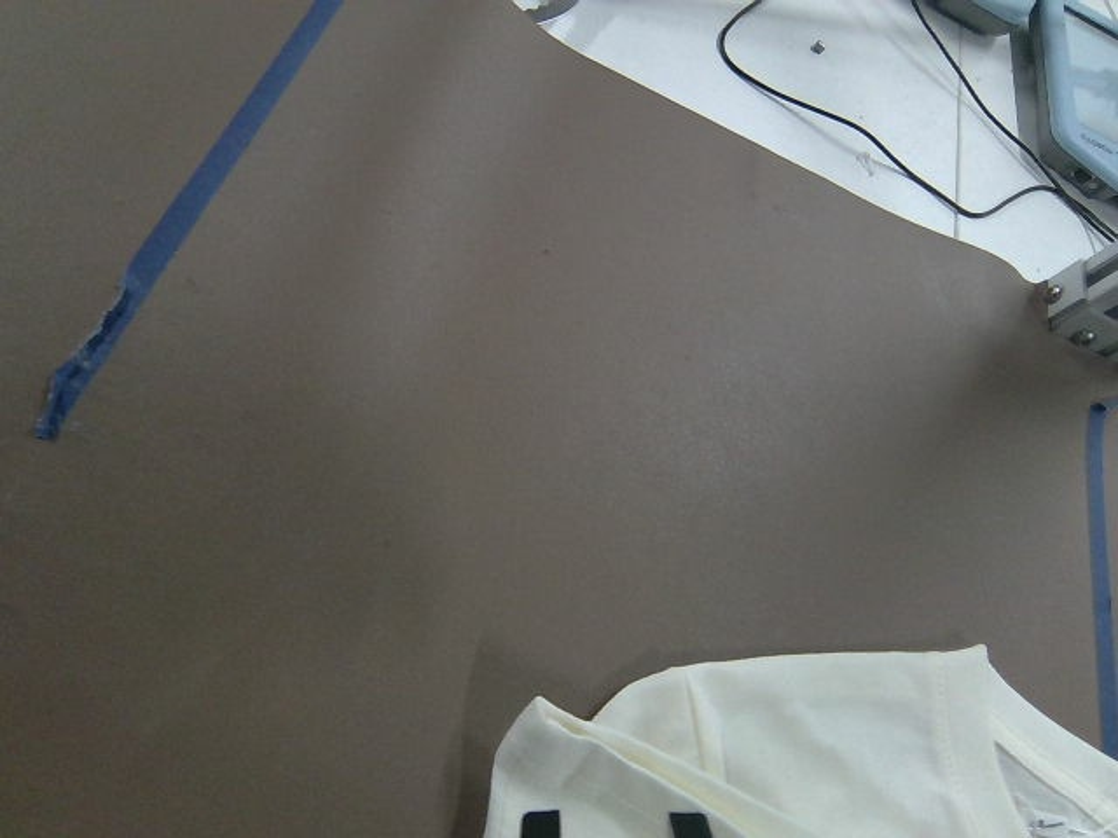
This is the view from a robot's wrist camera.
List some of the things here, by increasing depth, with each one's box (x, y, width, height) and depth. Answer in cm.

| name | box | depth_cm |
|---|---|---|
| blue tape | [35, 0, 309, 440] | 24.2 |
| white t-shirt | [486, 646, 632, 192] | 28.3 |
| gray electronic device | [1031, 0, 87, 199] | 72.8 |

